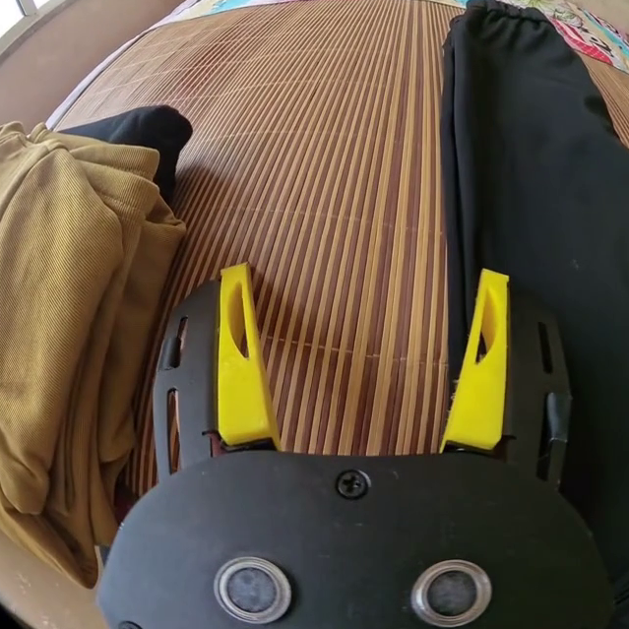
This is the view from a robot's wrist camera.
**Question:** Which one is farther, camera-wise: the spot at pixel (334, 26) or the spot at pixel (278, 104)?
**Answer:** The spot at pixel (334, 26)

**Question:** If you measured straight from the spot at pixel (278, 104) to the spot at pixel (483, 114) with a ruler, what would you get?
**Answer:** Approximately 0.230 meters

**Question:** Give the depth of the spot at pixel (483, 114) relative to the camera.
**Answer:** Approximately 0.203 meters

**Question:** In this picture, how far from the camera is the spot at pixel (456, 236)?
**Answer:** Approximately 0.184 meters

